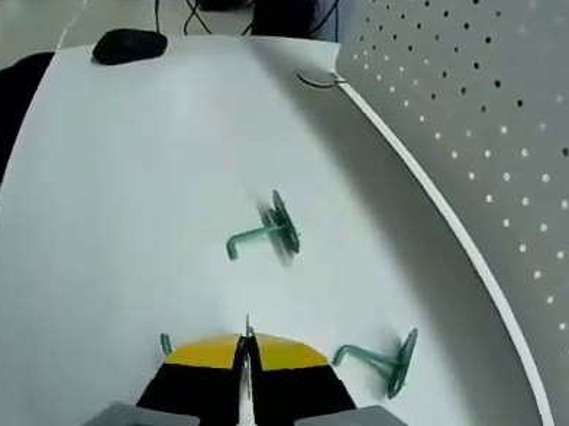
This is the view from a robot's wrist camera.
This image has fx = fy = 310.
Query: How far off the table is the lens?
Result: Around 166 millimetres
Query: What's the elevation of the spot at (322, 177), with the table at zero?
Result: Around 0 millimetres
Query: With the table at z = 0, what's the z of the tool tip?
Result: Around 36 millimetres
